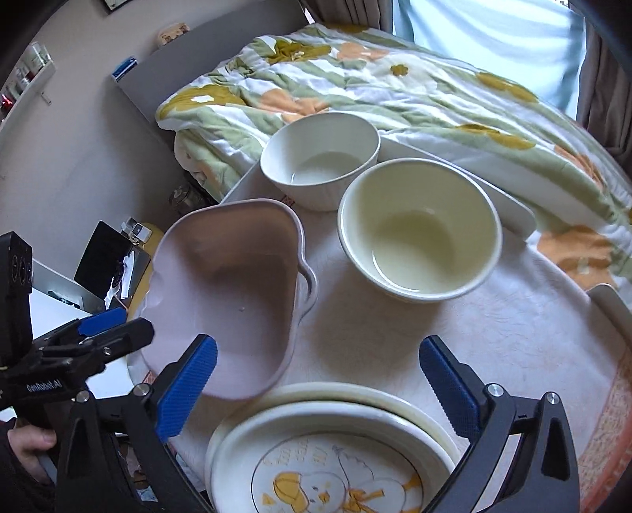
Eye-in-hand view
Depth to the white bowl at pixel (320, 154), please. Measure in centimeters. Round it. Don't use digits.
twenty-three centimetres
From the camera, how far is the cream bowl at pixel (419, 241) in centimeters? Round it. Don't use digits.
eighteen centimetres
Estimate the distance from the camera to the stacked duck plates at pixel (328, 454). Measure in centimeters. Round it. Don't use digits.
thirteen centimetres
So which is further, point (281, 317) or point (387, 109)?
point (387, 109)
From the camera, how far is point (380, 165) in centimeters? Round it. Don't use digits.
sixteen centimetres
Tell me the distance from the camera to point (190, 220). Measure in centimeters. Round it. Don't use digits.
nineteen centimetres
